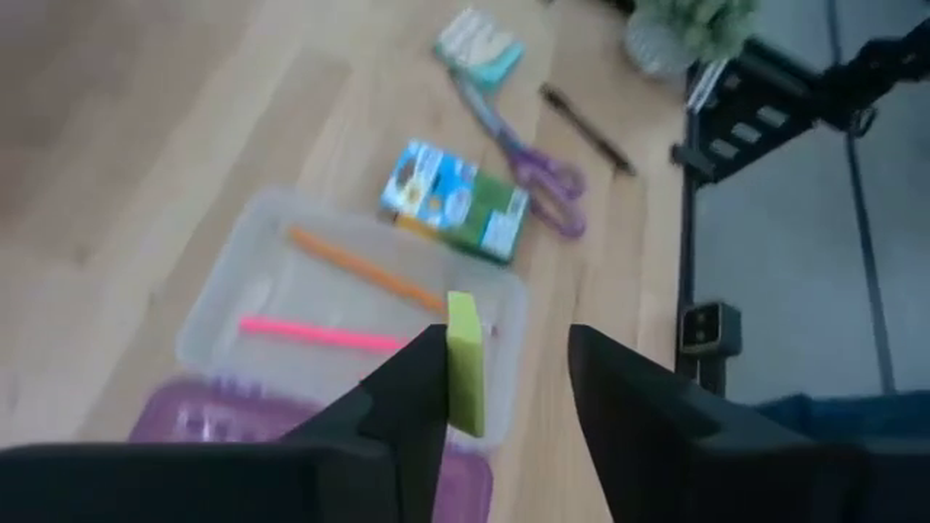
1. If the picture were mirrored horizontally, on which side of the yellow eraser near (462, 333) would the pink pencil near (253, 324) show up, right or left?
Right
2. Which direction, right or left as seen in the image, should the orange pencil near (317, 247) be nudged to get it farther from the yellow eraser near (462, 333)?
Left
3. Cutting a taut straight cable from the camera to each object, which object, the yellow eraser near (462, 333) or the orange pencil near (317, 247), gets the longer cable?
The orange pencil
4. If you read the image row by row starting at the top edge, which of the yellow eraser near (462, 333) or the orange pencil near (317, 247) comes up first?
The orange pencil
5. In the camera's view, shifting the gripper which way, left or right, would widen the sideways gap to the pink pencil near (253, 324)?
Right
6. Which of the pink pencil near (253, 324) or the yellow eraser near (462, 333) would a ball rolled straight from the camera at constant speed hit first, if aimed at each in turn?
The yellow eraser
